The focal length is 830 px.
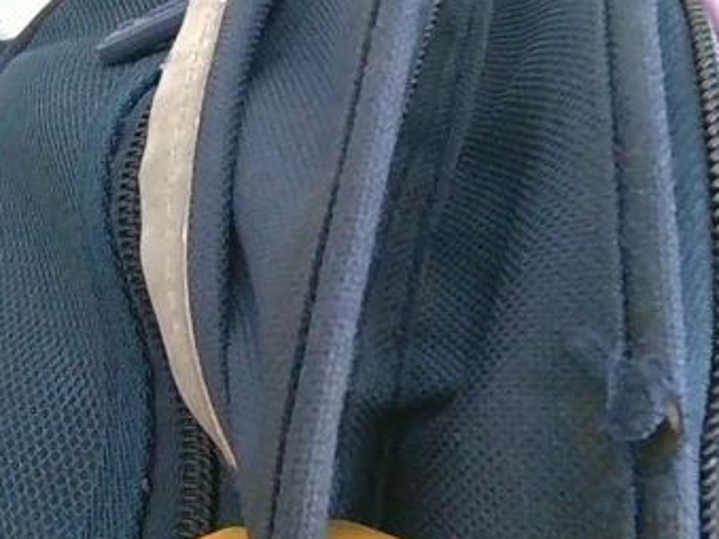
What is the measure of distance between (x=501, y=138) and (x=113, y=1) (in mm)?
71

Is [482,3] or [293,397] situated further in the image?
[482,3]

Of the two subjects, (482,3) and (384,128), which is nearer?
(384,128)

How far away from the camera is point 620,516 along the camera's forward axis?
88 mm

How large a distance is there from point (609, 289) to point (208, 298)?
0.148 feet

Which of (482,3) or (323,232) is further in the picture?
(482,3)

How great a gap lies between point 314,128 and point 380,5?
0.015 meters

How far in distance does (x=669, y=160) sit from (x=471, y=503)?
45 mm

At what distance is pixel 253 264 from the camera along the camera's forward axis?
3.74 inches

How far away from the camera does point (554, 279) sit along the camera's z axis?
0.323 ft

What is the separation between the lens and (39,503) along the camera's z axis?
111 millimetres

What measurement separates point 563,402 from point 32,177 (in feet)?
0.278

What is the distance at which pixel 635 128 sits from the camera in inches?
3.84

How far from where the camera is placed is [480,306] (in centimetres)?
10.5

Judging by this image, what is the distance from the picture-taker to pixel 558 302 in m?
0.097

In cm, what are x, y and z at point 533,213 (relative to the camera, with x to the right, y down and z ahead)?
(2.1, -0.7, 10.3)

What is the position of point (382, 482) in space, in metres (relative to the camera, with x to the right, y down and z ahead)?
(0.003, 0.027, 0.105)

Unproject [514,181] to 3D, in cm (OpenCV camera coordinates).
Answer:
(1.9, -1.1, 10.6)

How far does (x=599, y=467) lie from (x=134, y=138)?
0.076 metres

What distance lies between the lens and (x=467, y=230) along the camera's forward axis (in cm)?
10.9

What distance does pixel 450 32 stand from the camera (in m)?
0.114
